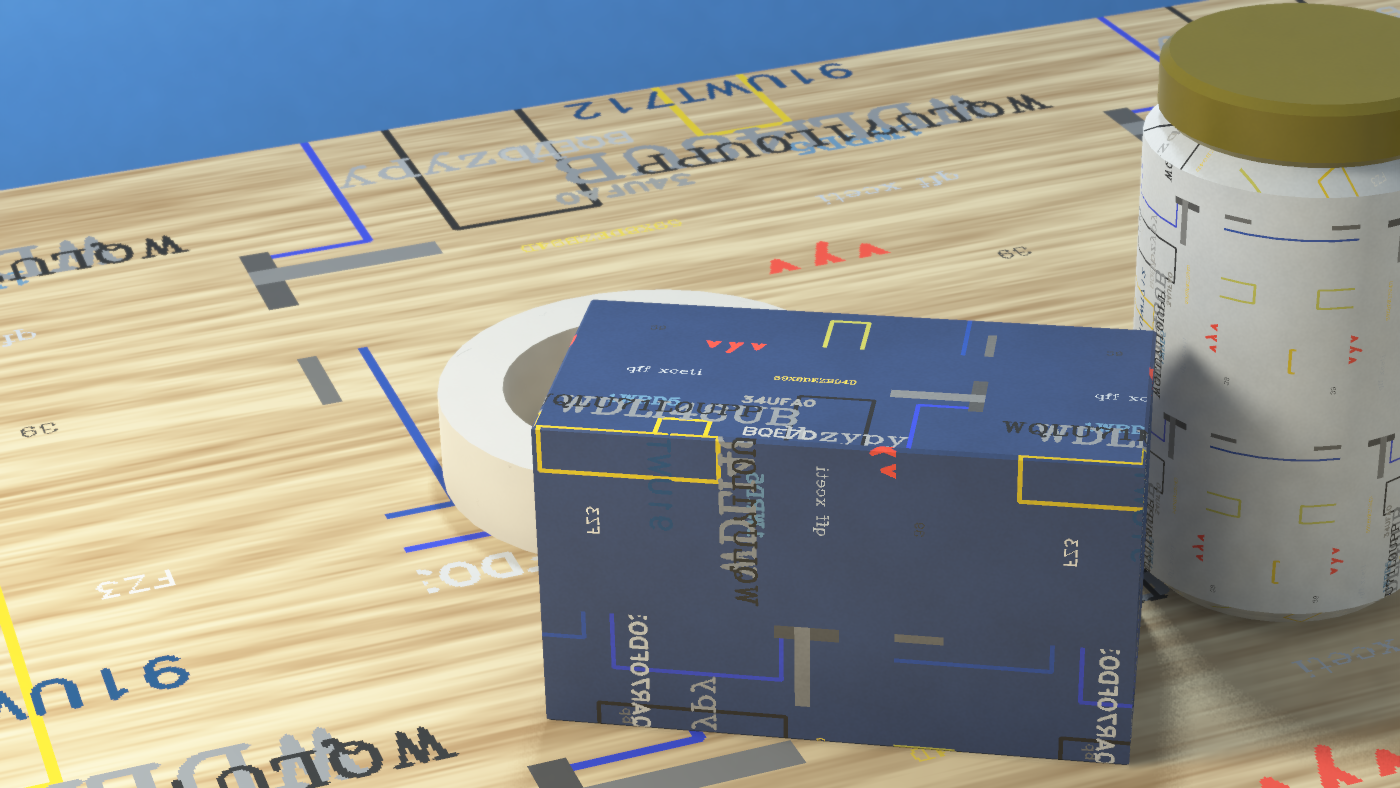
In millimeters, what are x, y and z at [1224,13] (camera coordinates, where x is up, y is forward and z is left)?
(89, 709, -123)

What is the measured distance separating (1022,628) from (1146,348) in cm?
7.3

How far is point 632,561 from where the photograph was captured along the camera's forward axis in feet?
2.184

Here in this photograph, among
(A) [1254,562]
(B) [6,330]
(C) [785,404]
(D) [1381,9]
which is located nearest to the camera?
(C) [785,404]

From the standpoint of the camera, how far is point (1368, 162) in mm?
664

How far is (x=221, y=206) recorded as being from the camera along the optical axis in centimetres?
95.2

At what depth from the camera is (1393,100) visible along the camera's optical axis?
0.660m

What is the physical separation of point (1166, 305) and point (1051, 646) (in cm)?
9.0

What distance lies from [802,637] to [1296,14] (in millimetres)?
189

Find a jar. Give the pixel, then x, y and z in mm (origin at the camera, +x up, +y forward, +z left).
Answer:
(1274, 311), at (18, 677, -129)

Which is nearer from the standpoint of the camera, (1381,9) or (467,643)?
(467,643)

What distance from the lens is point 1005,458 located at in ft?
2.093

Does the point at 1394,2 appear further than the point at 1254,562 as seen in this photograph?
Yes

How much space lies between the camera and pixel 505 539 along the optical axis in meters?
0.761

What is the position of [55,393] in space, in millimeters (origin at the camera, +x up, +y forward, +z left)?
(0, 840, 179)

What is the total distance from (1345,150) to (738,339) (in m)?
0.141

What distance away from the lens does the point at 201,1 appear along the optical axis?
106.4cm

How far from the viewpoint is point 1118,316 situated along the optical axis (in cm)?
86.8
